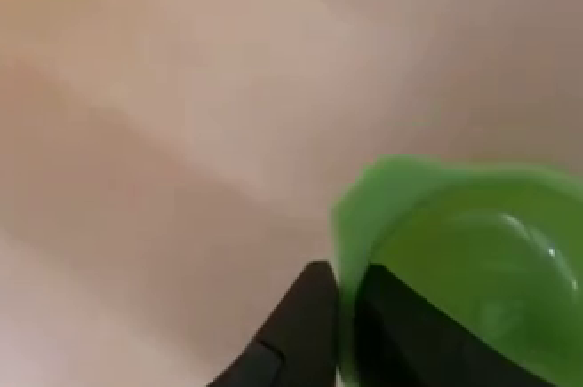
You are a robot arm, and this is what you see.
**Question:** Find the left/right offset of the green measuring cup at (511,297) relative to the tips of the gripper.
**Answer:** right by 29 mm

